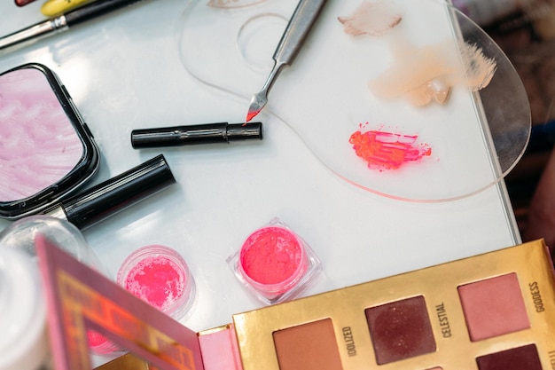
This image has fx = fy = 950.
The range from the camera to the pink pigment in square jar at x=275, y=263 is 410 mm.
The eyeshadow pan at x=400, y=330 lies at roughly 395 mm from the camera.
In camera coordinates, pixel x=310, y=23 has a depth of 432 mm.
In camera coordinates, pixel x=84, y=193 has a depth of 418 mm.
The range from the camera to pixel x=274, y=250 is 412 mm.
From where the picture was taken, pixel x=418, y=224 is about 411 mm away.
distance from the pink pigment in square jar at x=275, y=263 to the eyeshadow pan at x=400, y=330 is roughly 60 mm
